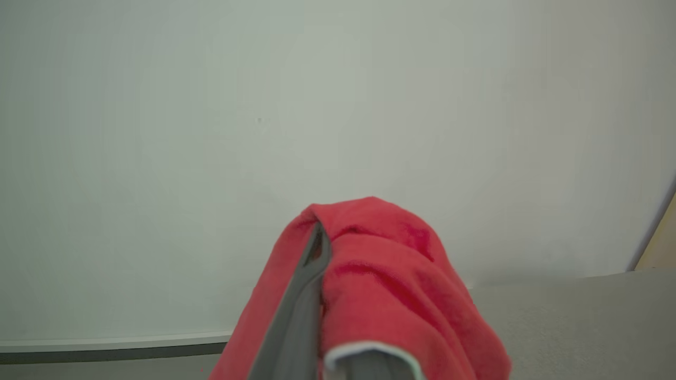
Check which of the spot at (468, 18) and the spot at (514, 266) is farther from the camera.
the spot at (514, 266)
Give me the range from the camera to the spot at (132, 316). Give it in millimetres. Roughly is fine.
584mm
Need the camera-distance difference: the spot at (495, 186) minus the spot at (315, 140). Give it in millimetres. Roughly is fine.
113mm
How far into the scene is the spot at (290, 72), counting from the camera in millimetres? Roughly is fine.
461mm
What's the 3D distance the spot at (132, 316) to the spot at (259, 125) in millimetres? Roughly is fine.
531mm
What is the true 3D distance from the spot at (495, 186) to the spot at (315, 140) in millimetres? Roughly is fine.
456mm
